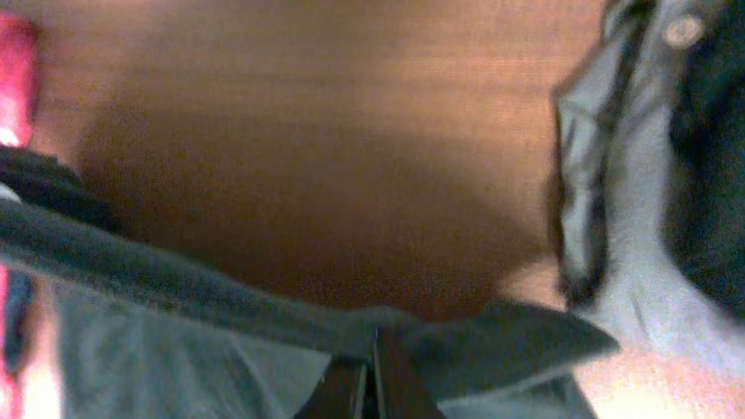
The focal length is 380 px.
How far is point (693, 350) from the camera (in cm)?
21.1
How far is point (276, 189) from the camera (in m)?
0.345
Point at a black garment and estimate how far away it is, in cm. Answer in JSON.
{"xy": [707, 126], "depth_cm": 19.2}
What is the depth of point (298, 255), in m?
0.333
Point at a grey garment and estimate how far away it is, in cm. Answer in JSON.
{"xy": [624, 174], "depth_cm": 21.8}
